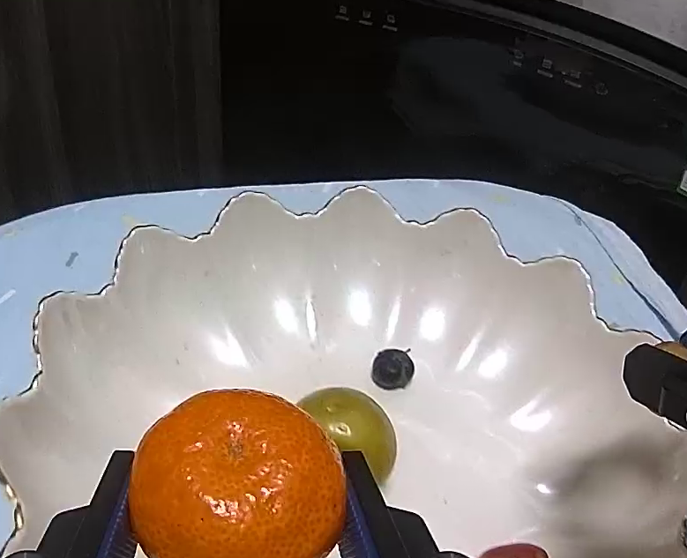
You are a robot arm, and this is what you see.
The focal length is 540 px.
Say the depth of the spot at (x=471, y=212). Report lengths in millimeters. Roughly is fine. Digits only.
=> 289
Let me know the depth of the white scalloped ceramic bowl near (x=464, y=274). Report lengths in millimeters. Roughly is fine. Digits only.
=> 287
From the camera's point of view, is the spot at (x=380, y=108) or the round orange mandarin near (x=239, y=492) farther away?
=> spot at (x=380, y=108)
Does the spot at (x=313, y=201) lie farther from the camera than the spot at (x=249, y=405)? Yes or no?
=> Yes
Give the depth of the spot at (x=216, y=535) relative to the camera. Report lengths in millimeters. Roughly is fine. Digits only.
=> 82
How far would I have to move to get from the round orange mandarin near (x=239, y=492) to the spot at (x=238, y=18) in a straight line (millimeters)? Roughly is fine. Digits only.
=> 620
